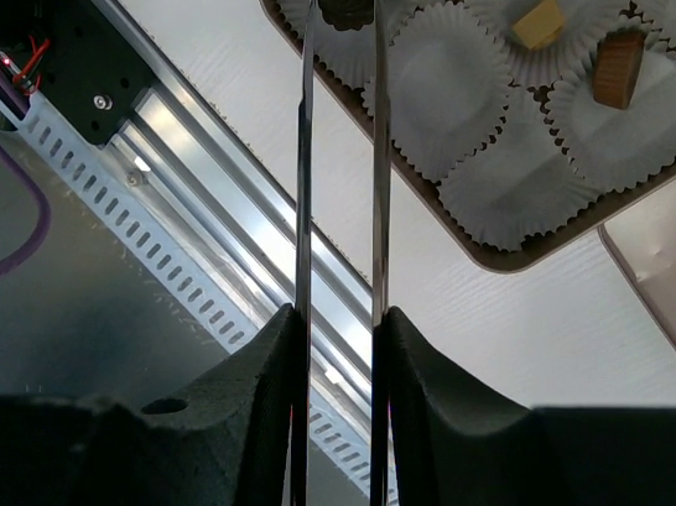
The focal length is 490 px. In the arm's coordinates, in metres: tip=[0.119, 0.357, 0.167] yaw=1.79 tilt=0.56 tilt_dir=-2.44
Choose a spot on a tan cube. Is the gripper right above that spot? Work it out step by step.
Tan cube: at (537, 29)
Spot straight below the gripper: (420, 193)
Gap right in the image ~ 0.052 m
Gap up in the image ~ 0.087 m
Image right, in the arm's axes = (cos(yaw), sin(yaw)) = (cos(1.79), sin(1.79)) = (-0.217, 0.976)
Image up, in the arm's axes = (-sin(yaw), cos(yaw)) = (-0.976, -0.217)
Move = gap right * image right + gap up * image up = 0.052 * (-0.217, 0.976) + 0.087 * (-0.976, -0.217) = (-0.096, 0.032) m
New position = tip + move = (0.119, 0.357) + (-0.096, 0.032) = (0.023, 0.389) m
Distance to move = sqrt((-0.096)**2 + 0.032**2) = 0.101 m
Lined up (within 0.02 m)? 0.101 >= 0.02, so no
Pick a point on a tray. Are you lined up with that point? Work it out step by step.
Tray: at (504, 262)
Spot straight below the gripper: (420, 193)
Gap right in the image ~ 0.050 m
Gap up in the image ~ -0.018 m
Image right, in the arm's axes = (cos(yaw), sin(yaw)) = (cos(1.79), sin(1.79)) = (-0.217, 0.976)
Image up, in the arm's axes = (-sin(yaw), cos(yaw)) = (-0.976, -0.217)
Move = gap right * image right + gap up * image up = 0.050 * (-0.217, 0.976) + (-0.018) * (-0.976, -0.217) = (0.007, 0.053) m
New position = tip + move = (0.119, 0.357) + (0.007, 0.053) = (0.126, 0.410) m
Distance to move = sqrt(0.007**2 + 0.053**2) = 0.053 m
Lined up (within 0.02 m)? 0.053 >= 0.02, so no
